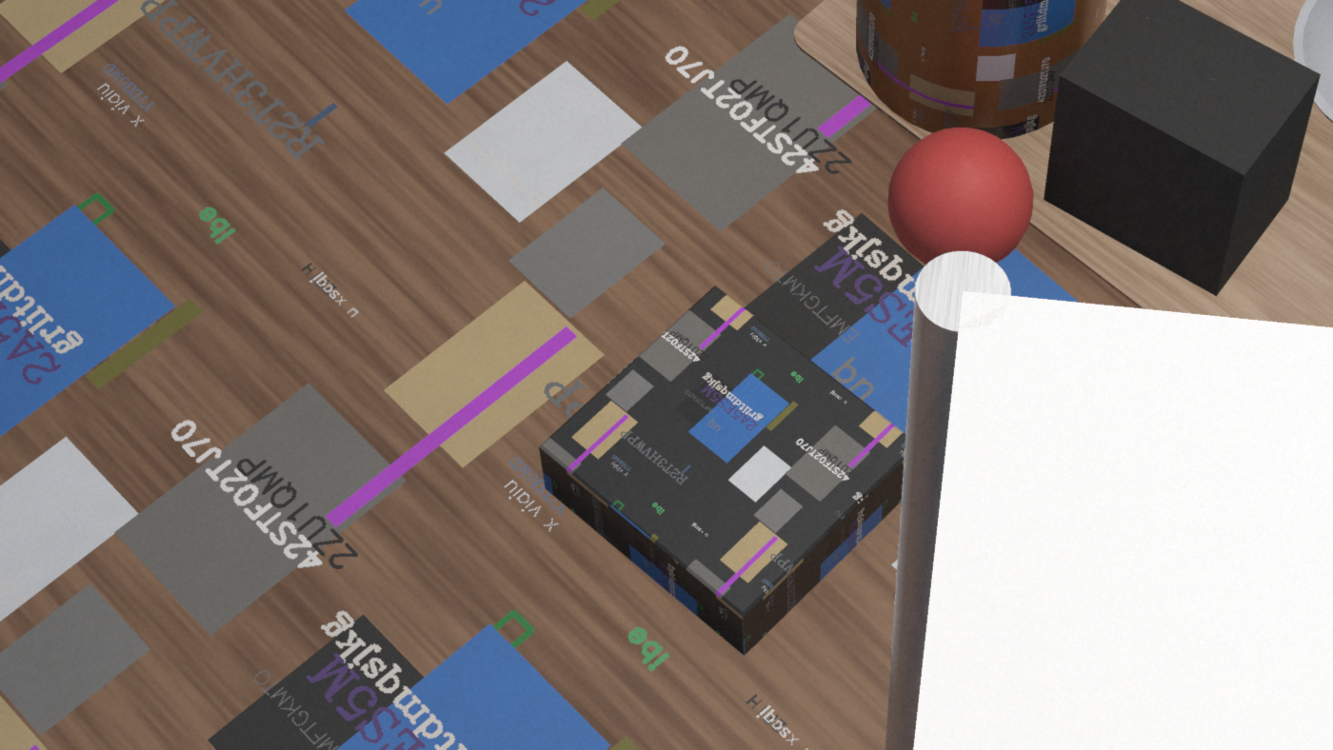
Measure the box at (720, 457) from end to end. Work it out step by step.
Real span ≈ 8.6 cm
Opposite edges: (620, 373), (841, 559)
Span in the image = sqrt((841 - 620)^2 + (559 - 373)^2) = 289 px
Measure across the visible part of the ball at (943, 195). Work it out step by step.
Real span ≈ 4.4 cm
Opposite edges: (888, 197), (1032, 193)
Span in the image = sqrt((1032 - 888)^2 + (197 - 193)^2) = 144 px
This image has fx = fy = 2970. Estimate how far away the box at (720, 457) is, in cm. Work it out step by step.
Distance = focal length * real span / span in the image = 2970 * 8.6 / 289 = 88.4 cm
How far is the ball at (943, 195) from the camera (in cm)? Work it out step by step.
Distance = focal length * real span / span in the image = 2970 * 4.4 / 144 = 90.8 cm
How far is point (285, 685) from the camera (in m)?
0.868
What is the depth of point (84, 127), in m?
0.973
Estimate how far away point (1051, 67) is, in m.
0.922
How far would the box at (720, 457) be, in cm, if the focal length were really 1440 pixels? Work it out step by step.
Distance = focal length * real span / span in the image = 1440 * 8.6 / 289 = 42.9 cm
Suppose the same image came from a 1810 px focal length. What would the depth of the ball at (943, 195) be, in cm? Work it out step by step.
Distance = focal length * real span / span in the image = 1810 * 4.4 / 144 = 55.3 cm
